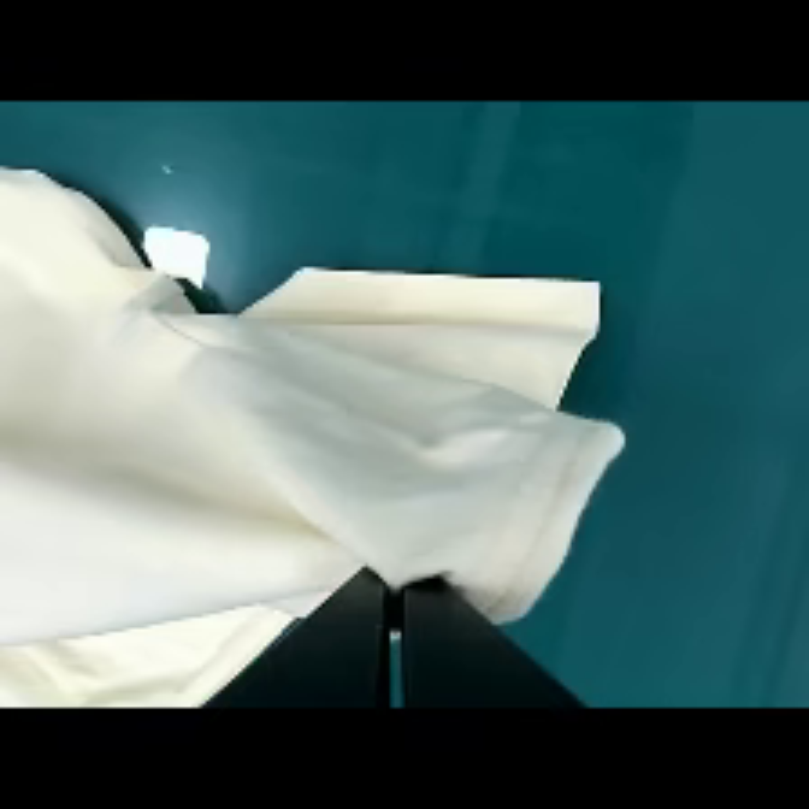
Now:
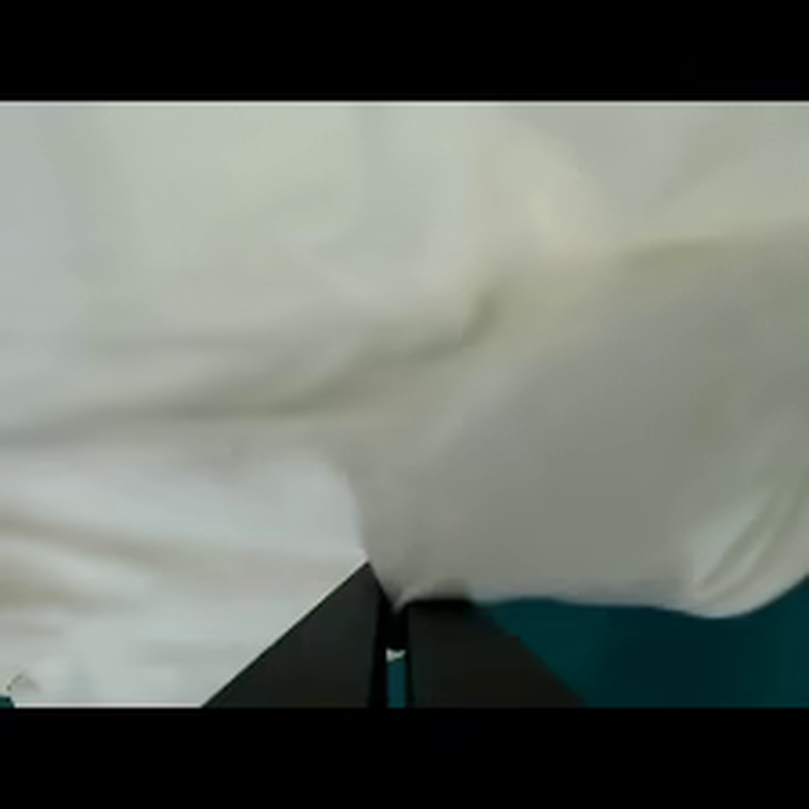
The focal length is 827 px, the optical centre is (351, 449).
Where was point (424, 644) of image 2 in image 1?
on the gripper
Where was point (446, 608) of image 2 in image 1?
on the gripper
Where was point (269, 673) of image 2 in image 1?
on the gripper
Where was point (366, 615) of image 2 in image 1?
on the gripper
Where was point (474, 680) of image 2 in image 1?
on the gripper
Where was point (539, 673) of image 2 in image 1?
on the gripper
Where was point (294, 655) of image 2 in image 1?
on the gripper
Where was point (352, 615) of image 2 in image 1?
on the gripper
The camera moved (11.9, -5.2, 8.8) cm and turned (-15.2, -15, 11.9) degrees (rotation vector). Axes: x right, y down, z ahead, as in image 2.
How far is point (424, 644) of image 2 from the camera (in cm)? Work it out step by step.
In image 1: it moves with the camera, so can't triangulate
Estimated depth ≈ 12.6 cm
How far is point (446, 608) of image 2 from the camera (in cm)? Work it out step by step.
In image 1: it moves with the camera, so can't triangulate
Estimated depth ≈ 13.6 cm
